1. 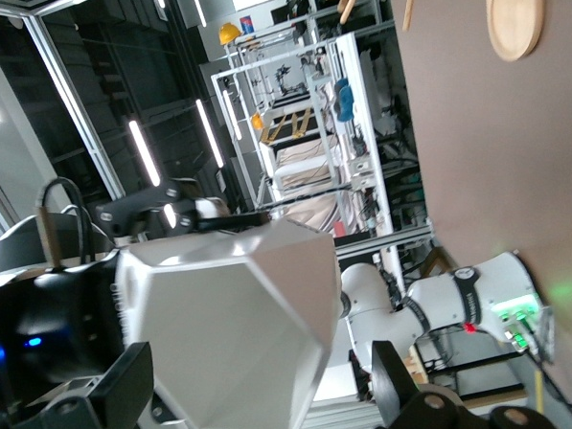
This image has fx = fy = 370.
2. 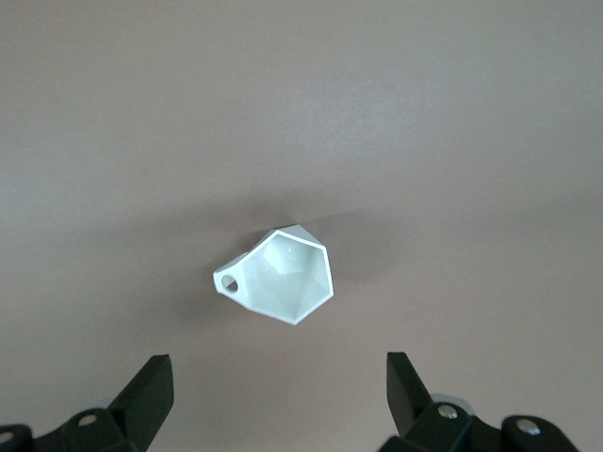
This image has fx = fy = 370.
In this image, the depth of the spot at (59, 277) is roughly 41.9 cm.
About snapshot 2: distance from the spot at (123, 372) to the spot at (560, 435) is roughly 46.5 cm
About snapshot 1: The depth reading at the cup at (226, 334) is 18.1 cm.
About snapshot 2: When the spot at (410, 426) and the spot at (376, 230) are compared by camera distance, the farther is the spot at (376, 230).
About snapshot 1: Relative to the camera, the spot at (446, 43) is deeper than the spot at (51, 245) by 67.8 cm.
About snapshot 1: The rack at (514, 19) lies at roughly 60.4 cm from the camera.
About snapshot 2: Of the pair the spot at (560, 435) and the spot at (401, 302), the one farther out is the spot at (401, 302).
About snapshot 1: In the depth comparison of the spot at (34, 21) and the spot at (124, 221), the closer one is the spot at (124, 221).
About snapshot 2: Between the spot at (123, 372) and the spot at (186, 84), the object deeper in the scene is the spot at (123, 372).
